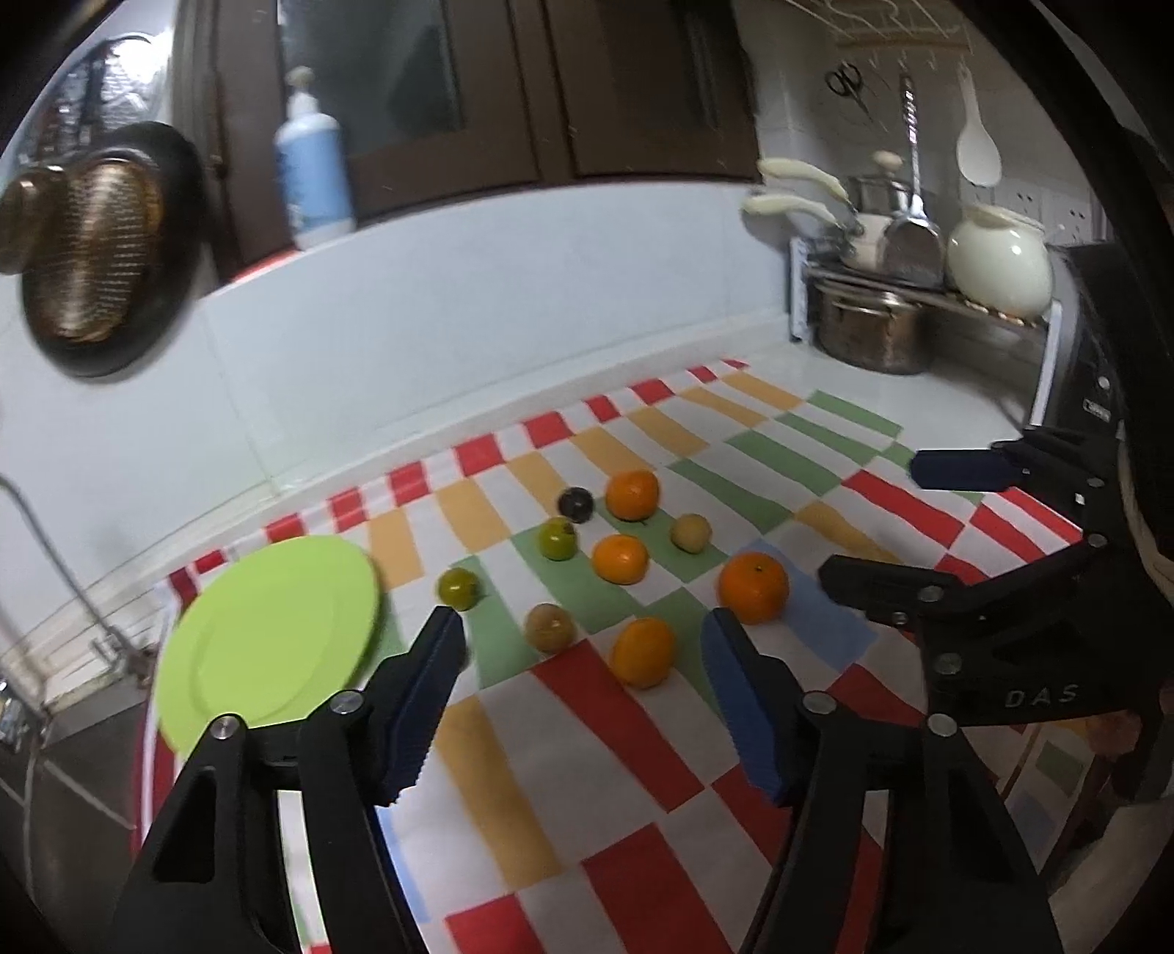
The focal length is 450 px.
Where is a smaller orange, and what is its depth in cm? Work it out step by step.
Pixel: (617, 558)
Edges: (593, 552), (647, 565)
Size in pixels = √((647 − 593)² + (565 − 552)²) = 56 px
Actual size ≈ 3.4 cm
Distance = focal length × actual size / size in pixels = 450 × 3.4 / 56 = 27.3 cm
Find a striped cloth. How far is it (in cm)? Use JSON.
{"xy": [577, 813], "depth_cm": 16.4}
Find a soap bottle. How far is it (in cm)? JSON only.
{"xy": [312, 160], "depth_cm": 24.6}
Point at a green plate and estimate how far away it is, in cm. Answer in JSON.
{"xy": [279, 634], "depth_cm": 26.4}
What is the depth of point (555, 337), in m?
0.447
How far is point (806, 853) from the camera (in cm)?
4.1
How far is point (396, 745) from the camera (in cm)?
6.8
